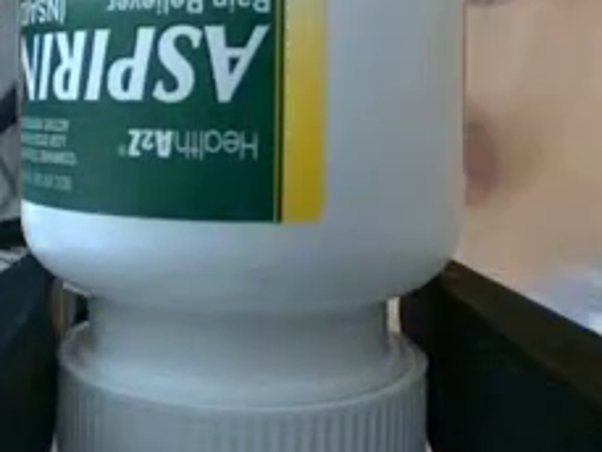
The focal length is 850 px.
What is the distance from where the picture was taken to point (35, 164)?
86 mm

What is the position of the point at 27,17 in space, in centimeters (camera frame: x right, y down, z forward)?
(-2.8, -2.2, 8.5)

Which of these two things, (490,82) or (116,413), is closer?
(116,413)

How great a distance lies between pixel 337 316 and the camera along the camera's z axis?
8.6 centimetres

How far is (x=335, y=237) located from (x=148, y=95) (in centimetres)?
2.2

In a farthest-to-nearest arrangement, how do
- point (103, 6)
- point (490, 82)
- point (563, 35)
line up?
point (490, 82) > point (563, 35) > point (103, 6)

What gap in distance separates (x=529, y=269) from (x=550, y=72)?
7.9cm

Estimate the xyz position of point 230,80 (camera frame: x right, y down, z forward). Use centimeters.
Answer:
(-0.7, -1.3, 7.7)

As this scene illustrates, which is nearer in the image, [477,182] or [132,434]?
[132,434]

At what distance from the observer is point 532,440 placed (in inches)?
3.25

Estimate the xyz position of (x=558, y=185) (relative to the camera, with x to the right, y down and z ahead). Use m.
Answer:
(0.095, -0.016, 0.341)

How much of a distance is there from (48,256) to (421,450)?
0.044 m

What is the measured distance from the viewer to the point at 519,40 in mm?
341

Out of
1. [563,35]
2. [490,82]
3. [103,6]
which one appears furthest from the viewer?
[490,82]

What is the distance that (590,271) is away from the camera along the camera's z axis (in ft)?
1.078

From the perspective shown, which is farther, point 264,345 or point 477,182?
point 477,182

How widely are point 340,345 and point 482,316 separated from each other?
0.015 m

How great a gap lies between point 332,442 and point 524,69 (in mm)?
282

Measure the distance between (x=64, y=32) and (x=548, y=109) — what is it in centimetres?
28.2

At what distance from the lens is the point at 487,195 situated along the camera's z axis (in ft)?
1.211

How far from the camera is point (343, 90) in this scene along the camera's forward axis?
0.262 ft

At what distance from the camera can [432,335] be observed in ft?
0.329

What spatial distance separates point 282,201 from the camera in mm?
79
